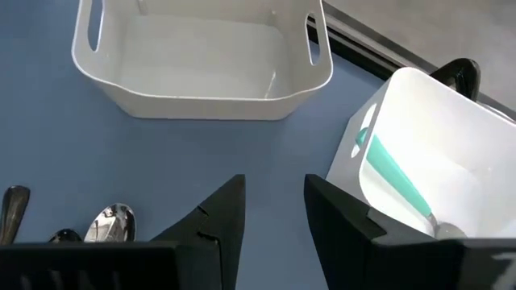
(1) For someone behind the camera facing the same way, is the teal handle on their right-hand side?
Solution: yes
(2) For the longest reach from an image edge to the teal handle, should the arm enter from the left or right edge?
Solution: left
